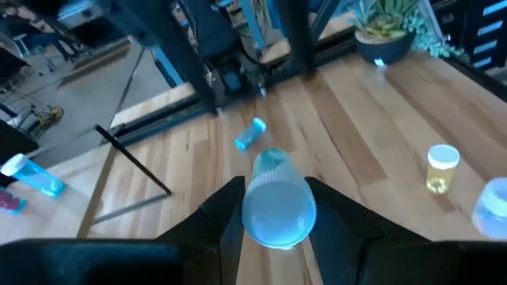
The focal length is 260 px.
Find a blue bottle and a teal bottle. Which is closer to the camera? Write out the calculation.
Blue bottle: pixel (250, 134), depth: about 46.4 cm
Teal bottle: pixel (278, 203), depth: about 8.3 cm
Comparison: 8.3 < 46.4
Closer to the camera: teal bottle
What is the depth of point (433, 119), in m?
0.362
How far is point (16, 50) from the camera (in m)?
4.592
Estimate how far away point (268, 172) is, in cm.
9.0
